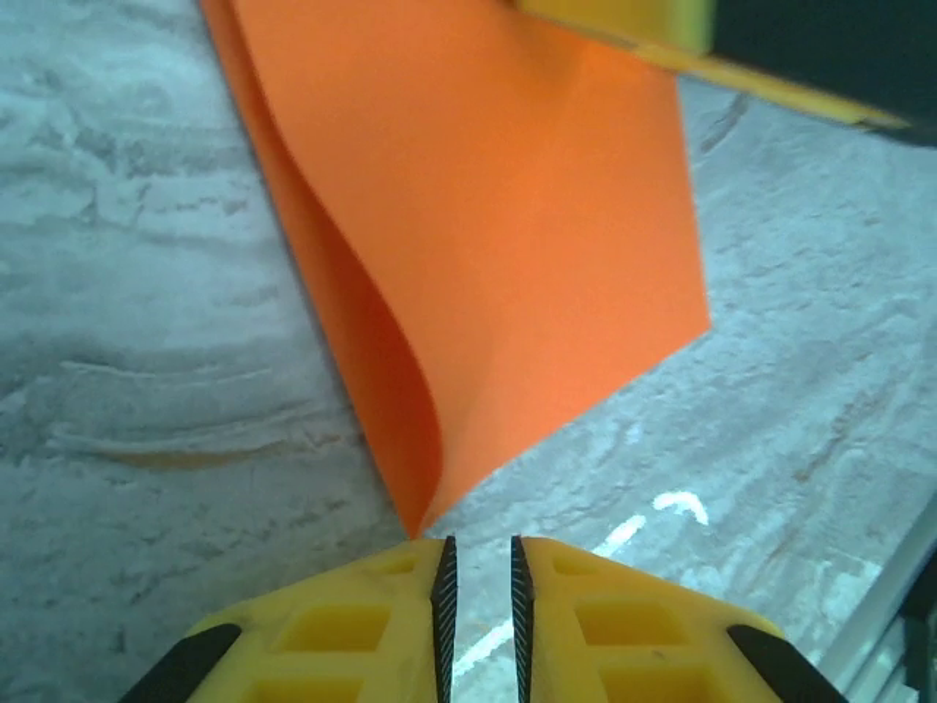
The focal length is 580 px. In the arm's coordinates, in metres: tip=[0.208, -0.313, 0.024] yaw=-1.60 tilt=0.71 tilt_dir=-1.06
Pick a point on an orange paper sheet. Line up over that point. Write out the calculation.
Orange paper sheet: at (473, 164)
Going straight down, the gripper lands at: (441, 541)
Error right in the image ≈ 0.006 m
Error up in the image ≈ 0.066 m
Image right, in the arm's axes = (cos(yaw), sin(yaw)) = (cos(-1.60), sin(-1.60)) = (-0.029, -1.000)
Image up, in the arm's axes = (-sin(yaw), cos(yaw)) = (1.000, -0.029)
Move = error right * image right + error up * image up = 0.006 * (-0.029, -1.000) + 0.066 * (1.000, -0.029) = (0.066, -0.008) m
Target = tip + move = (0.208, -0.313) + (0.066, -0.008) = (0.274, -0.321) m
Length of the move = sqrt(0.066^2 + (-0.008)^2) = 0.066 m
Lined up already (within 0.02 m)? 0.066 >= 0.02, so no
